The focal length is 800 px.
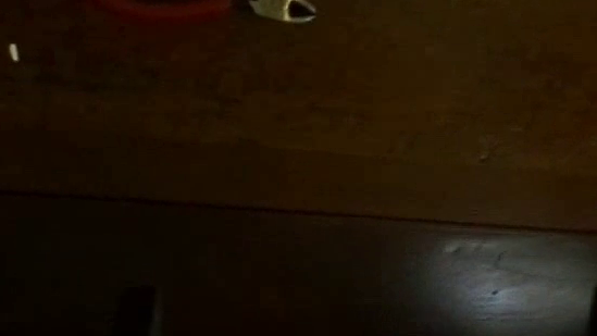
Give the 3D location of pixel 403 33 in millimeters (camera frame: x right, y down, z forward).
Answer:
(57, -74, 452)

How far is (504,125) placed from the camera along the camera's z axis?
487 millimetres

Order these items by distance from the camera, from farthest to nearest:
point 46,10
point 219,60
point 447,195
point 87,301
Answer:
1. point 447,195
2. point 87,301
3. point 219,60
4. point 46,10

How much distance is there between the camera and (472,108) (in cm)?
47.8

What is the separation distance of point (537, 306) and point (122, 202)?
286 mm

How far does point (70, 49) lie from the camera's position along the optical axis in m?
0.411

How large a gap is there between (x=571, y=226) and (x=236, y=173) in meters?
0.223

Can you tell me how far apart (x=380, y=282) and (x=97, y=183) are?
188 millimetres

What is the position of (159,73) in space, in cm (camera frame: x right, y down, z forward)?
(-7.5, -5.1, 42.6)

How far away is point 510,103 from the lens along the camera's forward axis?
484mm

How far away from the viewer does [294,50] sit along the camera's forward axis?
44.0 centimetres

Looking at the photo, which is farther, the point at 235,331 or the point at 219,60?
the point at 235,331

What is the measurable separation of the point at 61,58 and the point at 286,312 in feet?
0.682

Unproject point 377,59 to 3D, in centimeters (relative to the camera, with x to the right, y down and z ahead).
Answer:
(4.3, -6.0, 45.4)

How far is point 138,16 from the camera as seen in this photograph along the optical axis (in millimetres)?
412

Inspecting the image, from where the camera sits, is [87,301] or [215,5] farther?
[87,301]

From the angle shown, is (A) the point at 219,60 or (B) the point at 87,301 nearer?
(A) the point at 219,60

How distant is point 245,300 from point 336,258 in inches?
2.45

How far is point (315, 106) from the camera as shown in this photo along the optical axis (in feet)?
1.489

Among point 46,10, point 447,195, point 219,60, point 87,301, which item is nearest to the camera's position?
point 46,10

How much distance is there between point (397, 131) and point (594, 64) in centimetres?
12.2

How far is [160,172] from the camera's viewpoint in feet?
1.462

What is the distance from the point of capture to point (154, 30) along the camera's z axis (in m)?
0.417
